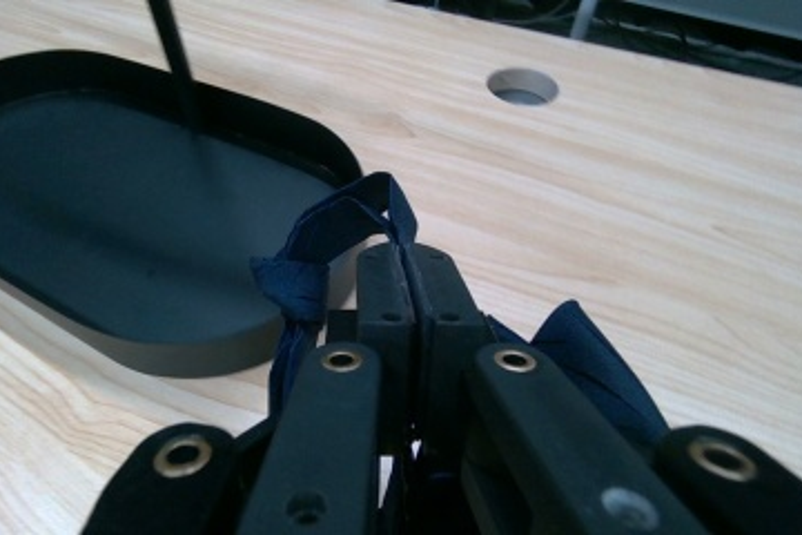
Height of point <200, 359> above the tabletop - 0.7 in
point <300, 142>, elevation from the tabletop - 0.6 in
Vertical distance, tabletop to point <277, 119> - 1.0 in
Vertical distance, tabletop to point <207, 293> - 0.0 in
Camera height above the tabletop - 7.3 in
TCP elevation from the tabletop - 3.7 in
